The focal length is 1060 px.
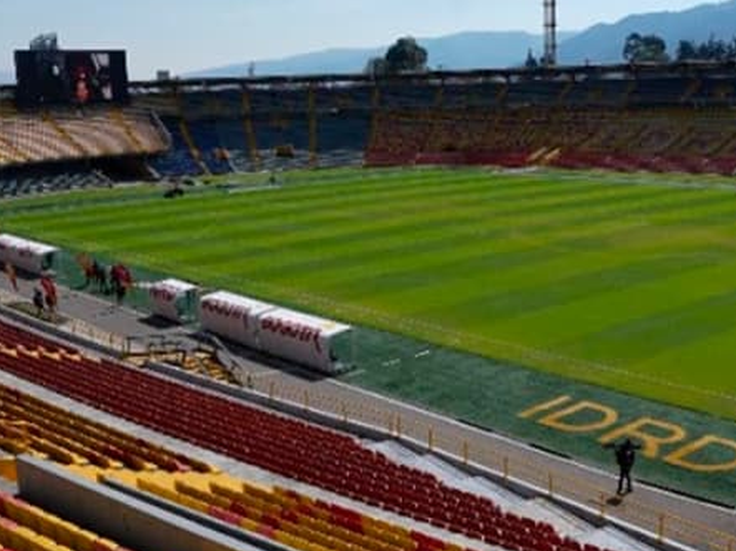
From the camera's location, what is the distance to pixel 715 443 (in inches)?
926

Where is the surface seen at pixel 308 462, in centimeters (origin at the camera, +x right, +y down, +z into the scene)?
(-111, 365, 2096)

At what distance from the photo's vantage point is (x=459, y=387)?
29042mm

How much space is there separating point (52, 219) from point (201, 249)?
15.4 metres

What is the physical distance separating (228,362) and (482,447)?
1128 cm

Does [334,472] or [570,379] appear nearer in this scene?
[334,472]

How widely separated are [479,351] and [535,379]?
11.0 ft

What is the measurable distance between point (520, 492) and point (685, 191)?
50324 mm

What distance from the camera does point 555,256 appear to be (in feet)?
152

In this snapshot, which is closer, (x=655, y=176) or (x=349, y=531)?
(x=349, y=531)

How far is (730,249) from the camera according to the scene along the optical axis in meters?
45.9

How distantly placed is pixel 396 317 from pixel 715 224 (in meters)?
23.8

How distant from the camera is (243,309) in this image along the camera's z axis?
3459 centimetres

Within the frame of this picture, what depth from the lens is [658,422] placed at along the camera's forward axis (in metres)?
25.2

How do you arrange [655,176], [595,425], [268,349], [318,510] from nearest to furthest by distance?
[318,510] → [595,425] → [268,349] → [655,176]

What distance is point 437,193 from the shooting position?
2767 inches

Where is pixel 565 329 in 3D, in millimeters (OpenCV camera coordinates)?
(6492, 1769, 33944)

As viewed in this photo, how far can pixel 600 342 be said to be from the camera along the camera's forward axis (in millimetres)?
32140

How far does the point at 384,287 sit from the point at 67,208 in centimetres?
3360

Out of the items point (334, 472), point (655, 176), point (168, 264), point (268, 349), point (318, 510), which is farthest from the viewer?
point (655, 176)

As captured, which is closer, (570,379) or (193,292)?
(570,379)

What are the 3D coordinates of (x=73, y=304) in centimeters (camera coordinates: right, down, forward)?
(-1097, 110, 4195)

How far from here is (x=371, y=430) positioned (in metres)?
24.8
